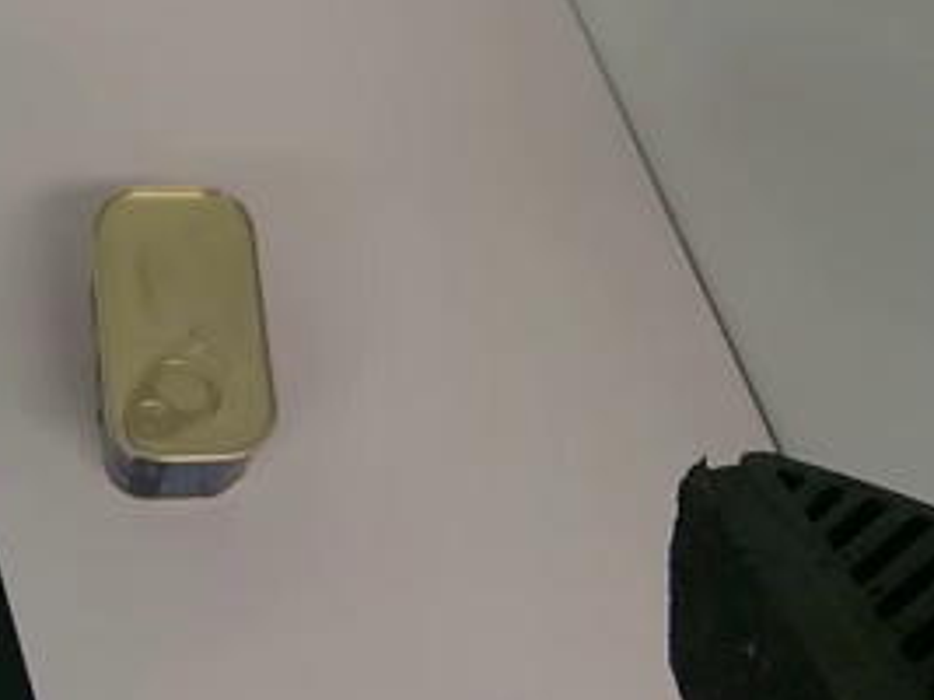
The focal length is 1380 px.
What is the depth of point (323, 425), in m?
0.507
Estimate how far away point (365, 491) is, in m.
0.500
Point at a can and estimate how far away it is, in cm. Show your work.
Location: (187, 400)
Endpoints: (178, 185), (190, 493)
Span in pixels = sqrt((190 - 178)^2 + (493 - 185)^2) = 308 px
Actual span: about 10.7 cm
Depth = focal length * actual span / span in pixels = 1380 * 10.7 / 308 = 47.9 cm
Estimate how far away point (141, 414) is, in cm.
44.5
